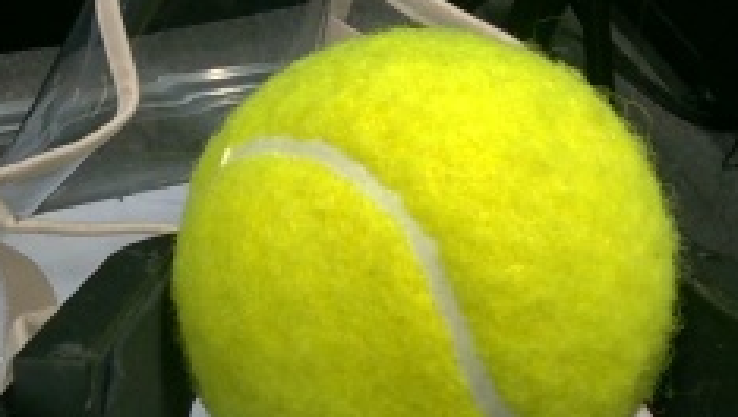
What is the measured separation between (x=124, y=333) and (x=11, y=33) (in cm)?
141.0

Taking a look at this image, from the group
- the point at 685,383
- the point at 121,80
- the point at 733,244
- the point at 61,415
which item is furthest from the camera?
the point at 733,244

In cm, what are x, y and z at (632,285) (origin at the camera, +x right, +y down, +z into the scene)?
(2.8, 0.8, 7.4)

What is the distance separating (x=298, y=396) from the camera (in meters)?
0.071

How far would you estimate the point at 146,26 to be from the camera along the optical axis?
28.6 centimetres

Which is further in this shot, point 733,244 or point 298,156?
point 733,244

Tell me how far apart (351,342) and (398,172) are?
1.8 cm

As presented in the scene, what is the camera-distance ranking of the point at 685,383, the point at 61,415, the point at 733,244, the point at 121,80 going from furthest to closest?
the point at 733,244 → the point at 121,80 → the point at 685,383 → the point at 61,415

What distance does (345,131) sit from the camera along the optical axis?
0.071m

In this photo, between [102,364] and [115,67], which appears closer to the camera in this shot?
[102,364]

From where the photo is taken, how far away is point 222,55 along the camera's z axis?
0.303 m

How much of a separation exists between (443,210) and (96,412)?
0.129 ft

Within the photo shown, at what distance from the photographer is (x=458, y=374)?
2.65 inches

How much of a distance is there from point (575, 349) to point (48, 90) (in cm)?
25.2

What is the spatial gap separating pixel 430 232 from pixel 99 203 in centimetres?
38.1

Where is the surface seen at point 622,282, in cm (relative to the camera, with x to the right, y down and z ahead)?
(2.7, 0.8, 7.3)

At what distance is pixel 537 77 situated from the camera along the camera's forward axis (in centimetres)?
7.9

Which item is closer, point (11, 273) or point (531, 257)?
point (531, 257)

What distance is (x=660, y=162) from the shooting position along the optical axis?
1.457 meters

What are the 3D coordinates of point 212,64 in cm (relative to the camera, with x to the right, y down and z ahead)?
(-7.0, -6.4, 30.9)

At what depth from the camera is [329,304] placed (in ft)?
0.225

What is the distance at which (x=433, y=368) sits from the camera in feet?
0.220

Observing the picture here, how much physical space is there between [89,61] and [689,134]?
4.936ft
